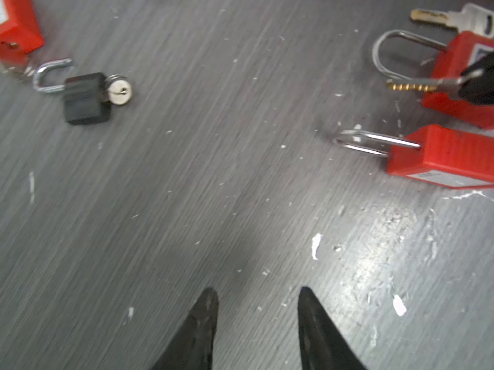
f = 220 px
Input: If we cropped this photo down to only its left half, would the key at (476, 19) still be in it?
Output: no
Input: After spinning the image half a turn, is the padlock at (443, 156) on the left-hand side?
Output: yes
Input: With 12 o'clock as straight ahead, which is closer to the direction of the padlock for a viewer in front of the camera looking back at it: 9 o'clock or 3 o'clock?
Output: 9 o'clock
